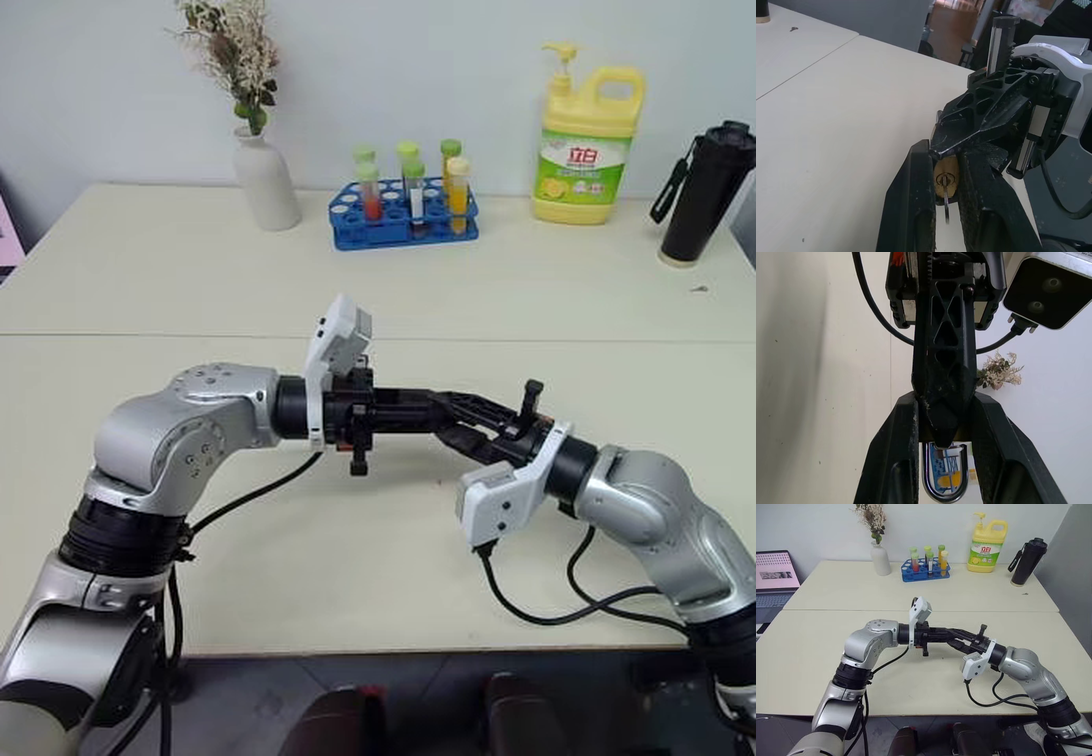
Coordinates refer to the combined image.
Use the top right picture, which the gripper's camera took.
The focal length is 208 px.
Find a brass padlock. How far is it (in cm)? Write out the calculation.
Location: (946, 170)
Edge pixels: (946, 157), (946, 198)
Size in pixels = 198 - 157 = 41 px
Physical size ~ 1.6 cm
Depth = focal length * physical size / size in pixels = 208 * 1.6 / 41 = 8.1 cm
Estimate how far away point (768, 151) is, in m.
0.22
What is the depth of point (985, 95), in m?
0.10
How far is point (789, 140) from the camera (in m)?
0.24
